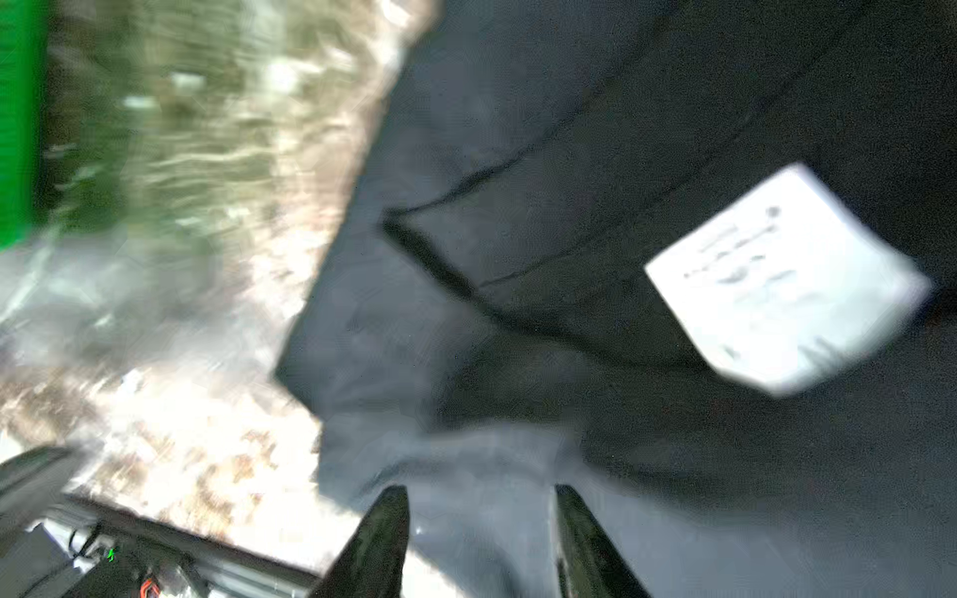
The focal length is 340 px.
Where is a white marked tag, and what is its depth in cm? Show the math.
Position in the image: (789, 293)
Edge pixels: (735, 202), (848, 365)
Size in the image = √((848 - 735)² + (365 - 202)²) = 198 px
Physical size ≈ 4.3 cm
Distance from the camera = focal length × physical size / size in the image = 340 × 4.3 / 198 = 7.4 cm
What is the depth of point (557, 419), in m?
0.112
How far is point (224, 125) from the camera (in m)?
0.116
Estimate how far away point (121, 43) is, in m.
0.118
